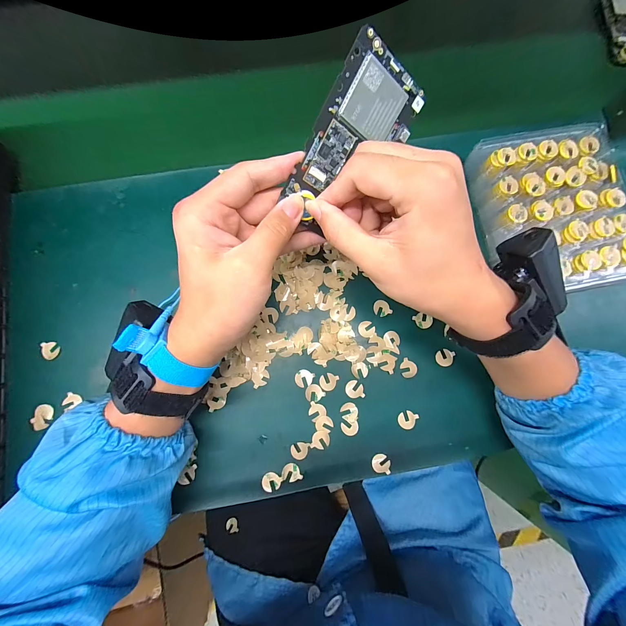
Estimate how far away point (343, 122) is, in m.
0.203
